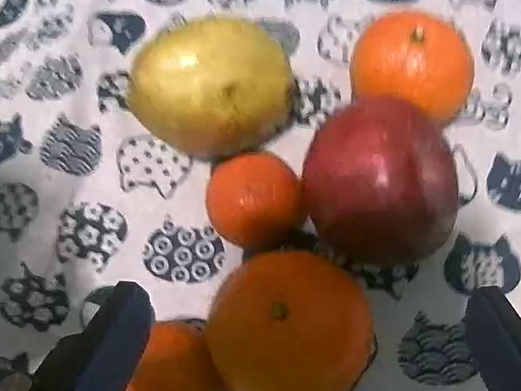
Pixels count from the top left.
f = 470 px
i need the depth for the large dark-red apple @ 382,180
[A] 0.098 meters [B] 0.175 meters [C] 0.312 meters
B
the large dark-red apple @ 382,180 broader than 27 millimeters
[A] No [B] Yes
B
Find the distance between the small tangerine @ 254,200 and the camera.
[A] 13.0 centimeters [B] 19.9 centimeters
B
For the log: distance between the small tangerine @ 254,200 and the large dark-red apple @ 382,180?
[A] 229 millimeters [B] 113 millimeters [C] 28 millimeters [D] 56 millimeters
D
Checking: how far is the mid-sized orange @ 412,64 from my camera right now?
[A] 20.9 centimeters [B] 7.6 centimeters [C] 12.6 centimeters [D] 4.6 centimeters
A
